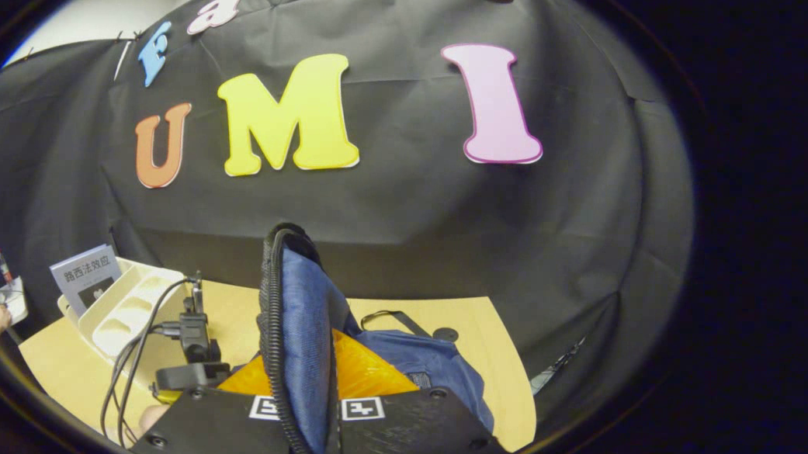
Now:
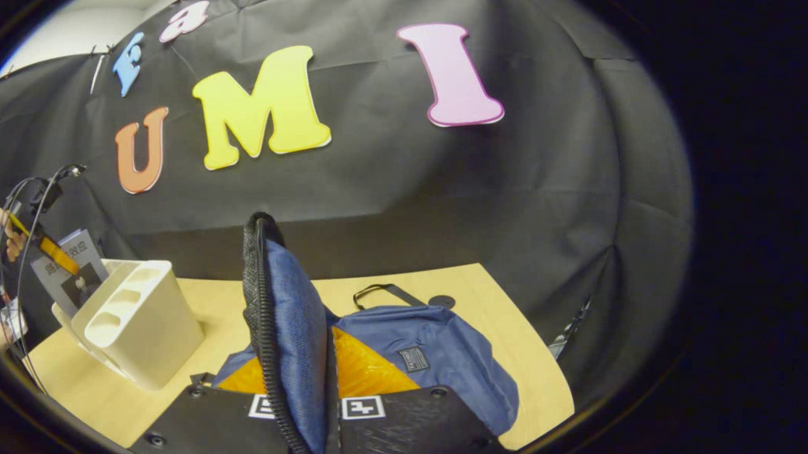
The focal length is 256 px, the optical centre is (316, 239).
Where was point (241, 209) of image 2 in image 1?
[258, 221]
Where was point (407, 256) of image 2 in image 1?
[420, 286]
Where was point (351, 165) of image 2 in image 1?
[376, 190]
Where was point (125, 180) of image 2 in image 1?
[142, 173]
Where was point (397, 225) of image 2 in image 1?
[413, 255]
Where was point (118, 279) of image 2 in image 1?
[129, 284]
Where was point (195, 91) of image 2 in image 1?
[221, 92]
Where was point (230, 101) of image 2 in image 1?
[257, 106]
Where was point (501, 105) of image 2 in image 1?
[539, 144]
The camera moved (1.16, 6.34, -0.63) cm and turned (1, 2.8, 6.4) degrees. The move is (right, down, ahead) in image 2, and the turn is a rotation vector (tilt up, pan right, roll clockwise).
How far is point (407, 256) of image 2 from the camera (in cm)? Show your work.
Match in image 1: (420, 286)
Lens distortion: too large to triangulate
Depth by eye ≈ 58.9 cm
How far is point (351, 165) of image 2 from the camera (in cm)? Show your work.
Match in image 1: (376, 190)
Lens distortion: too large to triangulate
Depth by eye ≈ 54.3 cm
